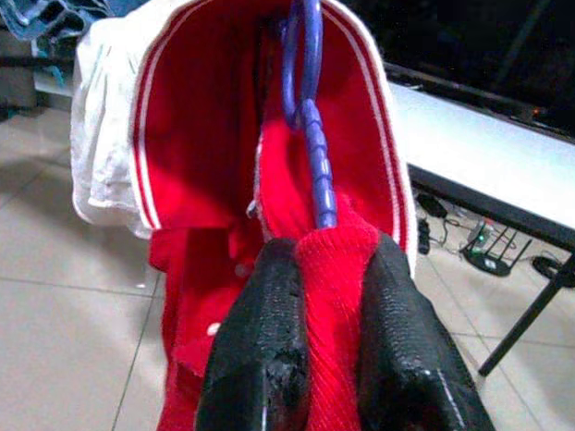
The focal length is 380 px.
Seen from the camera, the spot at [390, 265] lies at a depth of 7.2 centimeters.
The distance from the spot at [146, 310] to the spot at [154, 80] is 101.2 centimeters.
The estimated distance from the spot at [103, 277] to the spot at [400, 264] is 122.0 centimeters.
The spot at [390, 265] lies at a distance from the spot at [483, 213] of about 36.3 centimeters.
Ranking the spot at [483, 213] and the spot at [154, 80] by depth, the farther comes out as the spot at [483, 213].
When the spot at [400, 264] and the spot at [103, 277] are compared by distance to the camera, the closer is the spot at [400, 264].
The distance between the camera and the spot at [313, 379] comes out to 6.5 centimeters.
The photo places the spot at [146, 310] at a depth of 107.0 centimeters.
